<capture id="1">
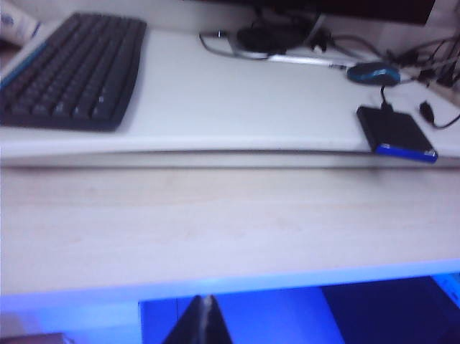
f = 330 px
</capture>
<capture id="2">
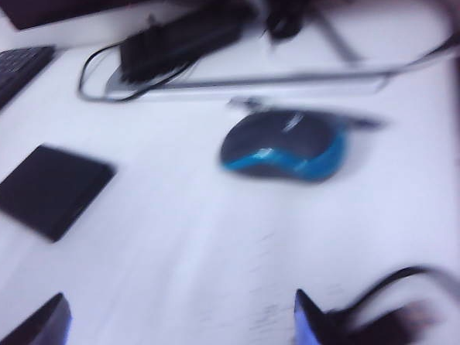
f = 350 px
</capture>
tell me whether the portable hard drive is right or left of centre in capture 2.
Left

